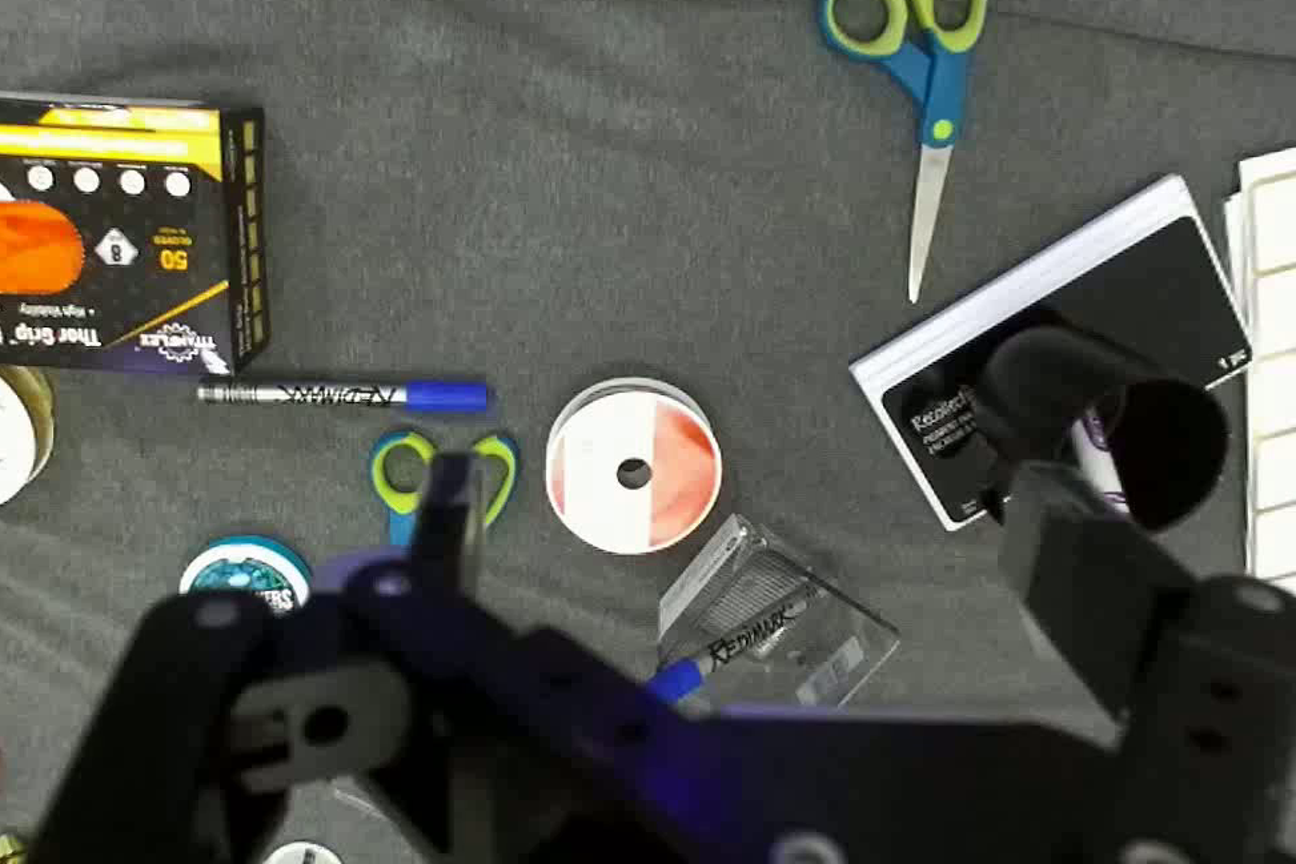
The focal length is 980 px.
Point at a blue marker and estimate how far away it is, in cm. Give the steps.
Position in the image: (420, 396)
Edges: (197, 395), (489, 397)
Size in the image = sqrt((489 - 197)^2 + (397 - 395)^2) = 292 px
Physical size: about 16.7 cm
Depth = focal length * physical size / size in the image = 980 * 16.7 / 292 = 56.0 cm
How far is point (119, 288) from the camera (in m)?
0.48
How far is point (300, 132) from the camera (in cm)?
51.8
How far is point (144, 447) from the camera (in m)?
0.57
